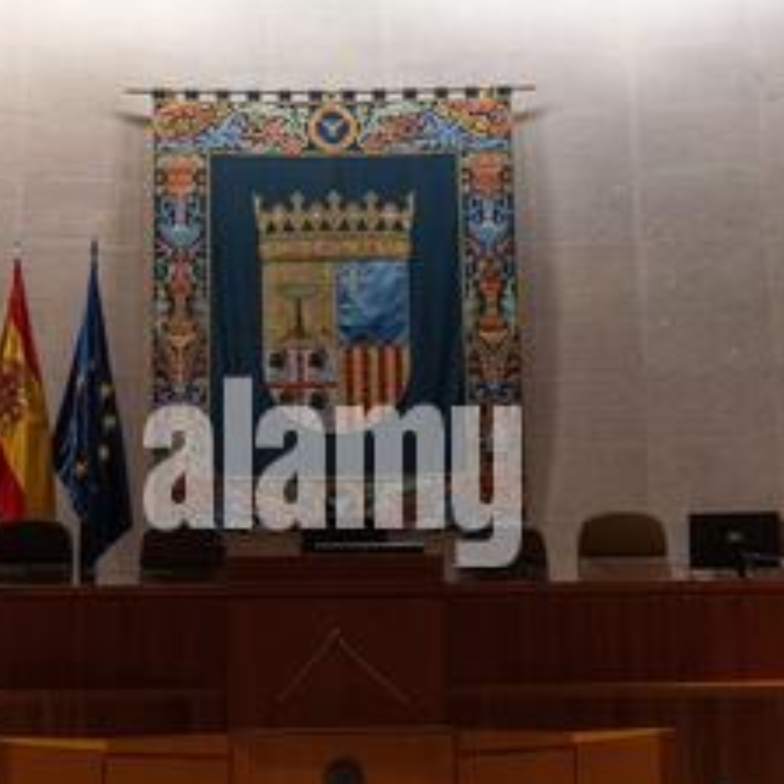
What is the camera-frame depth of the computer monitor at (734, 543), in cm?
461.5
